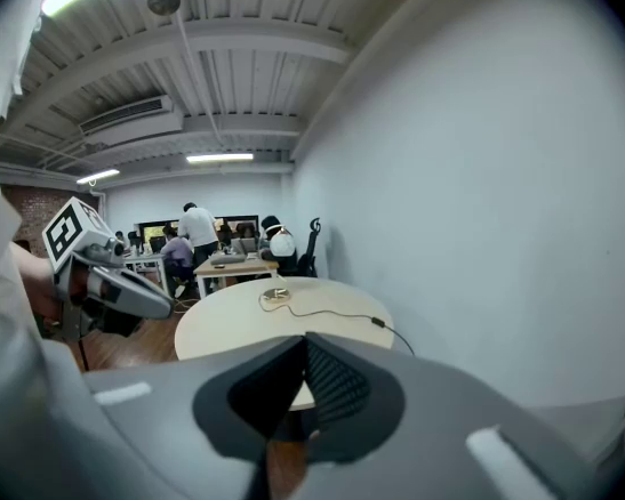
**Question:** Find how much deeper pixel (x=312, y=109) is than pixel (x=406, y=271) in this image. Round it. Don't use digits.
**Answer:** Three feet

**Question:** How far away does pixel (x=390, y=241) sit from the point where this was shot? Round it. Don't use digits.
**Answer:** Four feet

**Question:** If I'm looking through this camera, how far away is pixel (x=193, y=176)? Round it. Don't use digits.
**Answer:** Twelve feet

